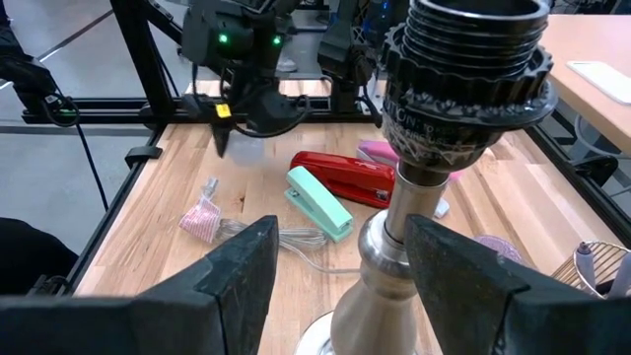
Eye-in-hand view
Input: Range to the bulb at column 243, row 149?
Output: 22.6 in.
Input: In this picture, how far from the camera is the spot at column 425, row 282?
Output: 3.6 in.
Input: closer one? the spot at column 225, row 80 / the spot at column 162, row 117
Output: The spot at column 225, row 80.
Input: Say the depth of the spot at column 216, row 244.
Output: 16.7 in.
